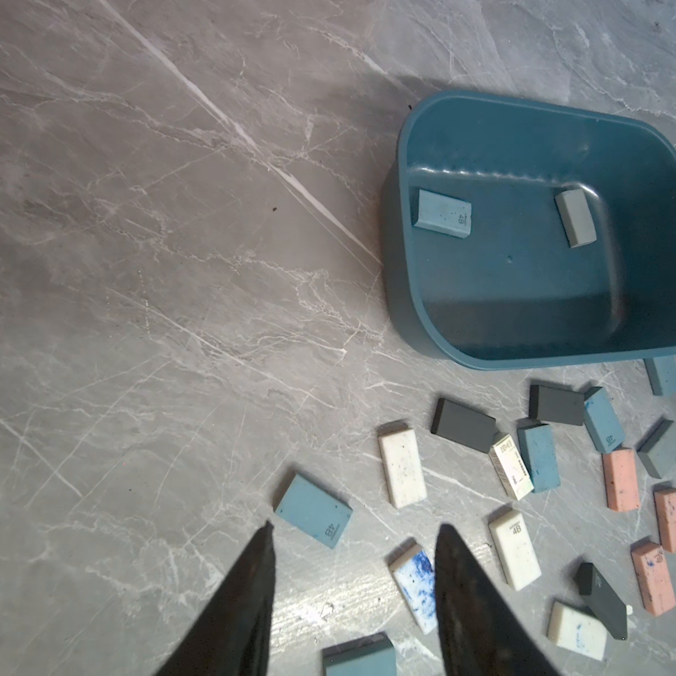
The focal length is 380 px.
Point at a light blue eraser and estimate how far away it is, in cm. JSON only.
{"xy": [601, 421], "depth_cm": 30.6}
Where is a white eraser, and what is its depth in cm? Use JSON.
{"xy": [507, 526], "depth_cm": 27.0}
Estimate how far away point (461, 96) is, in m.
0.235
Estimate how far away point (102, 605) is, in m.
0.204
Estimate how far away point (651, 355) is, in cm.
25.5
